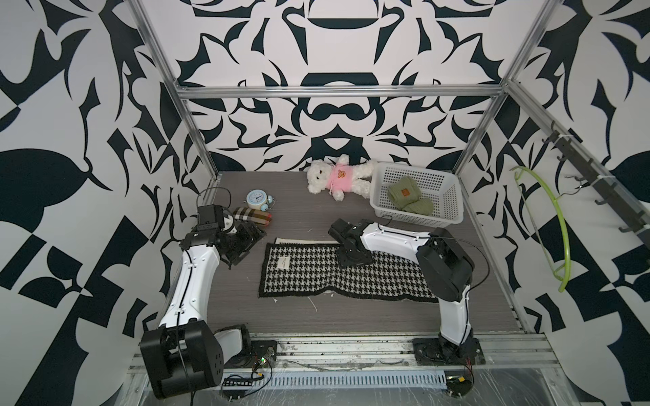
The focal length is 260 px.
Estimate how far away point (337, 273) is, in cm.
89.3
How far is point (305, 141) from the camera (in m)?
1.136
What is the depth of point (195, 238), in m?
0.566
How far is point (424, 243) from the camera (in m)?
0.540
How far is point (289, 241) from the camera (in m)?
0.988
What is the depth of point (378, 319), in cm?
81.8
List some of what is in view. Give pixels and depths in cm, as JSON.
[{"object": "small blue alarm clock", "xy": [255, 198], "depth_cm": 106.5}, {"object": "white teddy bear pink shirt", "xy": [340, 177], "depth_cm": 109.3}, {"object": "white plastic basket", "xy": [429, 196], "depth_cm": 112.6}]
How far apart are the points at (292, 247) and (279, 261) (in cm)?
7.2
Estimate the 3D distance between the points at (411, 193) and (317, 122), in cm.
48.1
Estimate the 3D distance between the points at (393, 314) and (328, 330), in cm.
21.7
